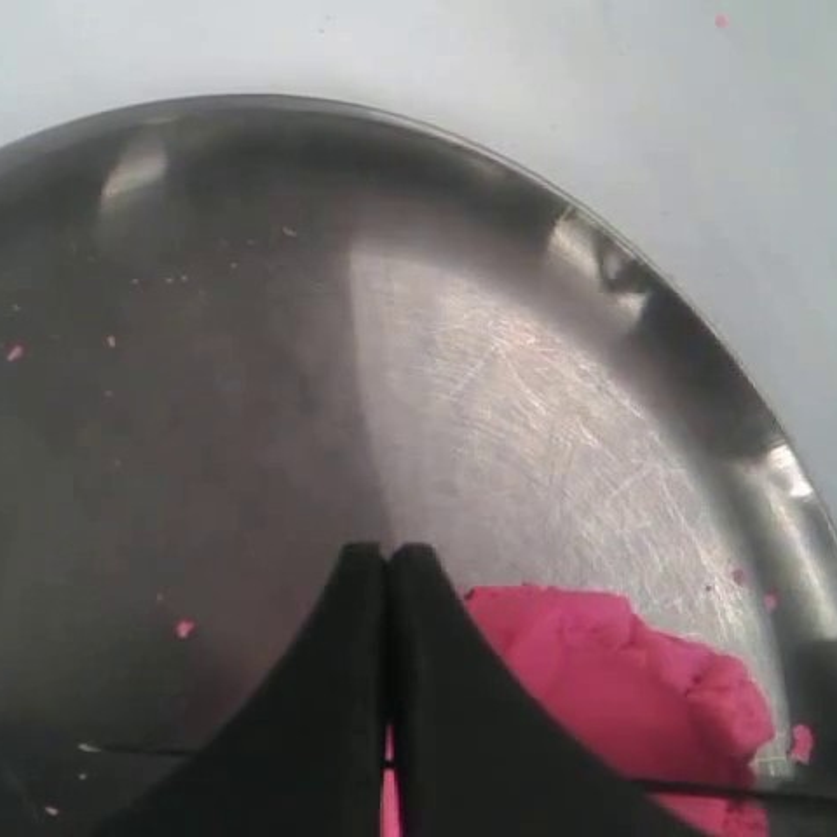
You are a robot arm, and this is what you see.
Q1. which direction should the robot hand go, and how much, to face the plate at (173, 349) straight on
Report lengths in mm.
A1. Left by 38 mm; up by 24 mm

Q2. Guess how far the plate at (173, 349) is from the lens. Report lengths in mm.
A2. 150 mm

